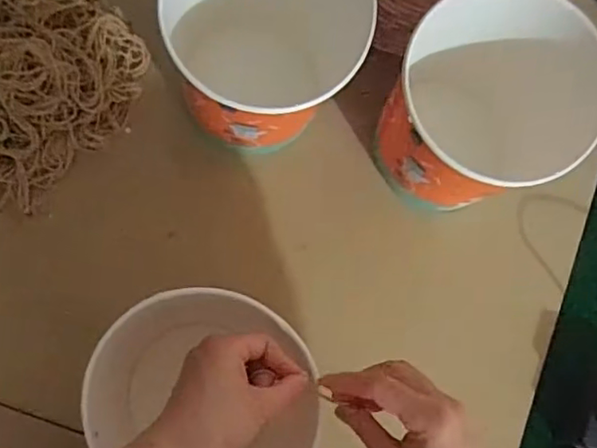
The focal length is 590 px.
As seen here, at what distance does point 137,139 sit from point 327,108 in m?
0.184

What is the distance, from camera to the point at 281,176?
0.566 metres

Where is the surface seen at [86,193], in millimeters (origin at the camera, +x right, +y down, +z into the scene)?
(-199, -28, 540)

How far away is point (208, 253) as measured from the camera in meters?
0.559

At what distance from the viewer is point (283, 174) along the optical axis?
0.567 metres

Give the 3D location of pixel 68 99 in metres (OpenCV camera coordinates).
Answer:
(-0.203, -0.107, 0.515)

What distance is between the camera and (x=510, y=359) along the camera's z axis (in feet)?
1.894

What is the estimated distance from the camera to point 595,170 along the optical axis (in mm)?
640

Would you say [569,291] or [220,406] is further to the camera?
[569,291]

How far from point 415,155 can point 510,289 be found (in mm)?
182

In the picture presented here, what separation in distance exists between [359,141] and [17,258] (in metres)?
0.345

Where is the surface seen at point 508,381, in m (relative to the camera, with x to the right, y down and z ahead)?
(0.201, 0.154, 0.572)

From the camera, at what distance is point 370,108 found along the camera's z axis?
605mm

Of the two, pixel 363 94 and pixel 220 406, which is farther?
pixel 363 94

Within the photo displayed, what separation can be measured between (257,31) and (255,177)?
0.410 feet

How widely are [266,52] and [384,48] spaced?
121mm

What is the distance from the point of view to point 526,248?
607 mm

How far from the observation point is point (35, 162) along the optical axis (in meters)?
0.519

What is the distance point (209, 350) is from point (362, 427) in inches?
4.57

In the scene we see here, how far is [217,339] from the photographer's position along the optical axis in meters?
0.368
